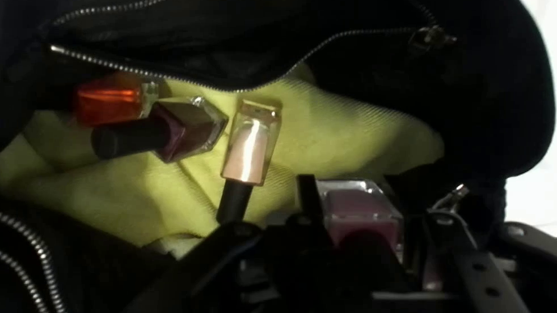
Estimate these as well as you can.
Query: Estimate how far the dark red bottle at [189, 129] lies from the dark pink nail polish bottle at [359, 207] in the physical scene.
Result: 0.110 meters
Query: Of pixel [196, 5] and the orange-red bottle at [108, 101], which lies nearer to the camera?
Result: Pixel [196, 5]
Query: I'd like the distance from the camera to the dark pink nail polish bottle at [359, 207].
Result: 0.150 meters
